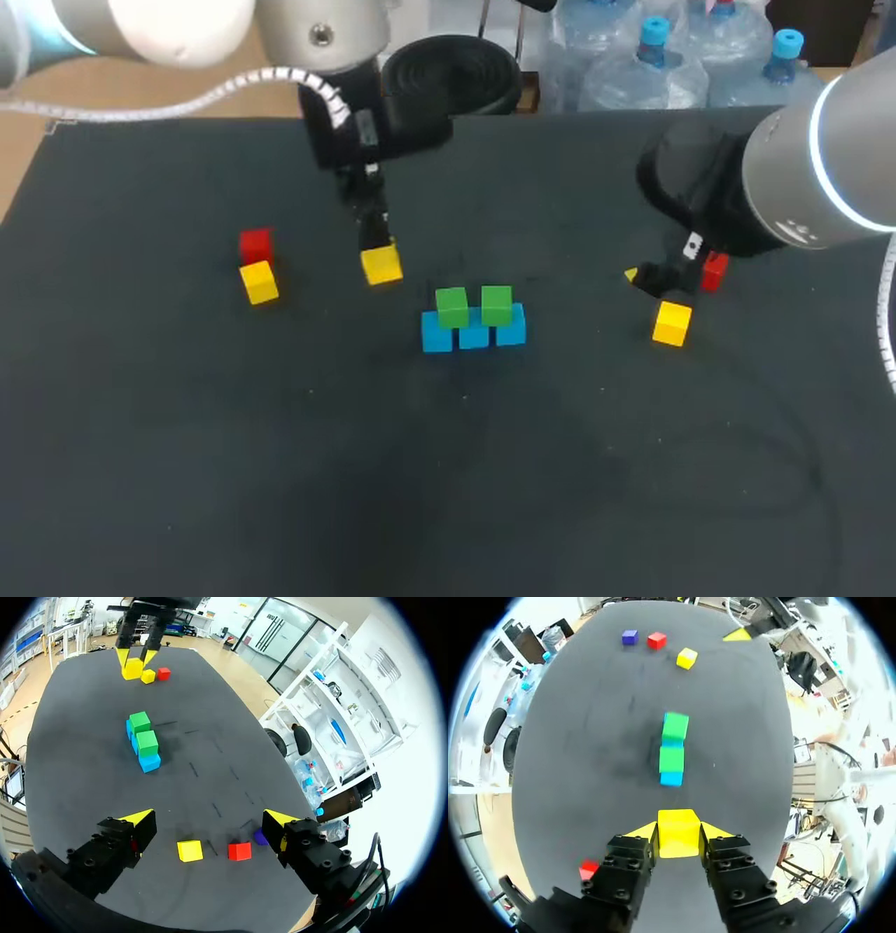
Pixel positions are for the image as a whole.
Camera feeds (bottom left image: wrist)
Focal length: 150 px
Q: Taking the surface at (x=211, y=828) as the closer one, how much farther is the surface at (x=290, y=707)?
[a] 69.8 centimeters
[b] 102.4 centimeters
A: [b]
Q: Distance of the surface at (x=147, y=855) from the lens?
[a] 35.7 centimeters
[b] 72.6 centimeters
[c] 8.6 centimeters
[d] 17.6 centimeters
A: [d]
Q: Guess how far the surface at (x=118, y=772) is from the lens.
[a] 3.7 centimeters
[b] 12.1 centimeters
[c] 6.7 centimeters
[d] 21.8 centimeters
A: [d]
Q: quick check: the surface at (x=241, y=658) or the surface at (x=183, y=875) closer to cam?
[a] the surface at (x=183, y=875)
[b] the surface at (x=241, y=658)
A: [a]
Q: Quick one: depth of the surface at (x=220, y=856)?
[a] 22.2 centimeters
[b] 141.9 centimeters
[c] 41.3 centimeters
[d] 76.5 centimeters
A: [a]
Q: What distance is there between the surface at (x=241, y=658) and the surface at (x=147, y=855)?
[a] 395.8 centimeters
[b] 647.3 centimeters
A: [a]
